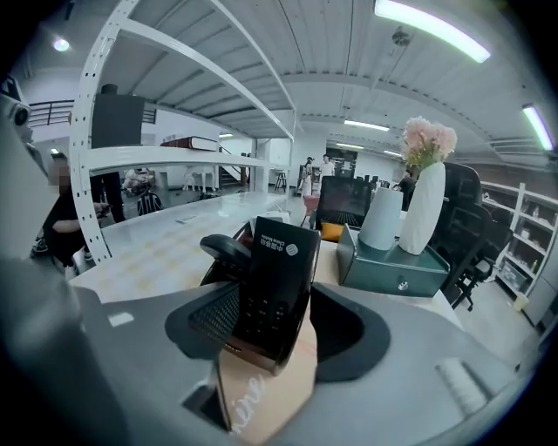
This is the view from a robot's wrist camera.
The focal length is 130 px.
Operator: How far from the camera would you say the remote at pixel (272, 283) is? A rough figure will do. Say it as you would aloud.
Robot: ninety-three millimetres
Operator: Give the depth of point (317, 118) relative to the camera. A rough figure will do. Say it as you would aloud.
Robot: three thousand four hundred thirty-four millimetres
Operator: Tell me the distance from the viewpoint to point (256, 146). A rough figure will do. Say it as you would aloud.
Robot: one thousand eight hundred eighty-one millimetres
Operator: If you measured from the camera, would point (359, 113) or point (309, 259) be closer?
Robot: point (309, 259)
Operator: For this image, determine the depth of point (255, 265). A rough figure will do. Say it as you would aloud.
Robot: ninety-eight millimetres
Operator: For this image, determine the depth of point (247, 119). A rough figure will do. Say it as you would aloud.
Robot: one thousand fifty-two millimetres
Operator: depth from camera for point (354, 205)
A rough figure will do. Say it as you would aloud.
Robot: one thousand one hundred seven millimetres
